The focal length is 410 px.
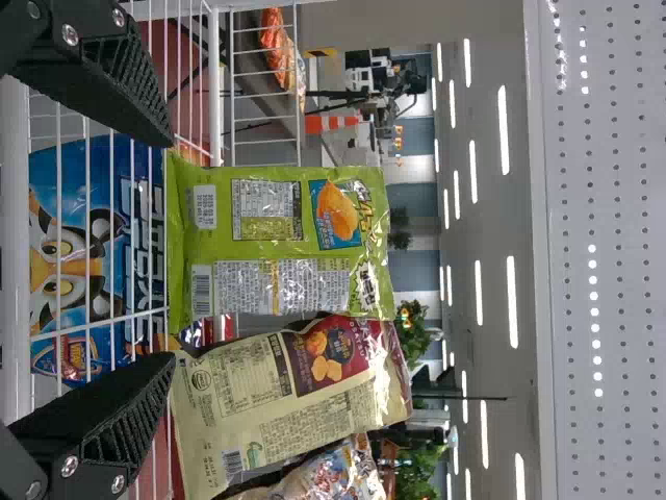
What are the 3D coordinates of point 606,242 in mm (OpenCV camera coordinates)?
(264, -5, 400)

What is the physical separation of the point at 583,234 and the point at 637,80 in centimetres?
16.0

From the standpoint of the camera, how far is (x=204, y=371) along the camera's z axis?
1.152 feet

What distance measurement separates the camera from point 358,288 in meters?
0.406

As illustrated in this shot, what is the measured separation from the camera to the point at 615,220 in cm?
39.9

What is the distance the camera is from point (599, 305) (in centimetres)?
39.7

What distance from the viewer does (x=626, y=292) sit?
0.394 meters

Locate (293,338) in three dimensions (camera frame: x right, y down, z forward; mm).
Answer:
(-41, 84, 382)

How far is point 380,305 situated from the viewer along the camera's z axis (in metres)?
0.424

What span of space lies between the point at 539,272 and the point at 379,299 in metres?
0.162

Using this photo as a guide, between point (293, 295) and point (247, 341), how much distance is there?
60 millimetres

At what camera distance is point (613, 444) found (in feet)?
1.287

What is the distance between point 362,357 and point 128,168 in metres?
0.300

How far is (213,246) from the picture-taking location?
36.0cm

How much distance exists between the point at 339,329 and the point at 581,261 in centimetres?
24.7

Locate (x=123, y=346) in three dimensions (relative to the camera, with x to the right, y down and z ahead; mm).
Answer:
(-209, 97, 398)

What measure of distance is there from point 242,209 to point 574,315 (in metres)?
0.334

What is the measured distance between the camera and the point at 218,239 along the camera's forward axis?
36.1 cm
